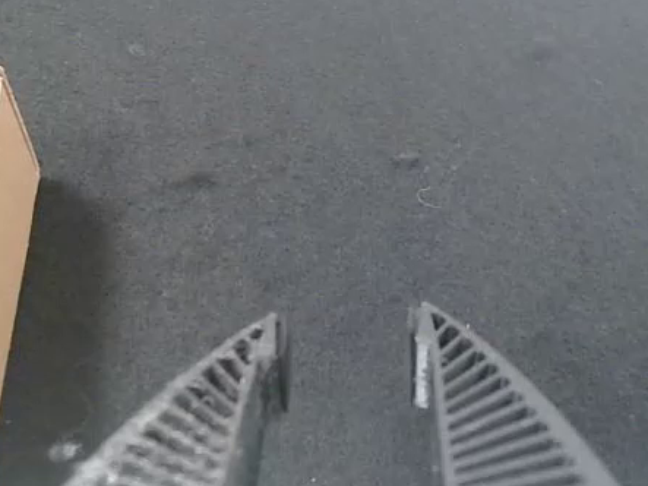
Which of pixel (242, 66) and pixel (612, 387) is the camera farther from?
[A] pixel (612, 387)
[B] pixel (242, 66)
[B]
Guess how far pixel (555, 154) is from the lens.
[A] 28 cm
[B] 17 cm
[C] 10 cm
[A]
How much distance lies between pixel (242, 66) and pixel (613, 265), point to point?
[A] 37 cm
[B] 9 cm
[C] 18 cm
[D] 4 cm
[C]
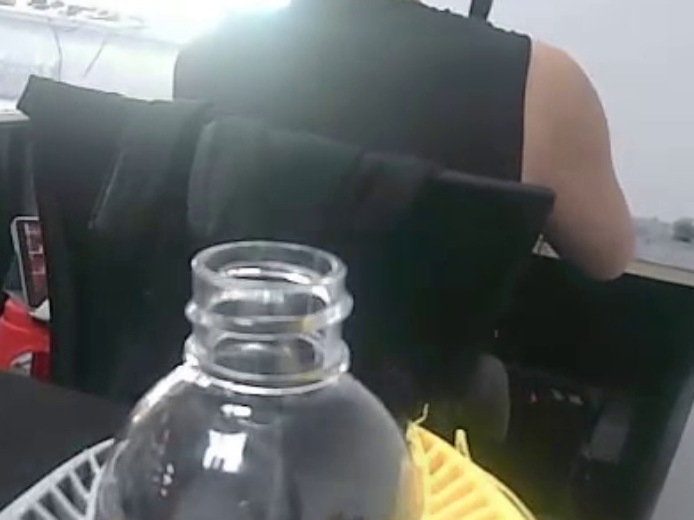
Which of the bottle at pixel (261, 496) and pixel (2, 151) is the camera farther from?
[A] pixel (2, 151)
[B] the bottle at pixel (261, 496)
[A]
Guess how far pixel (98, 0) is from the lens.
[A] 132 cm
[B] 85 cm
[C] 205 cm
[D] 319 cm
[C]
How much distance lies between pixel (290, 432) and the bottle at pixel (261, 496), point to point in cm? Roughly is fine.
1 cm
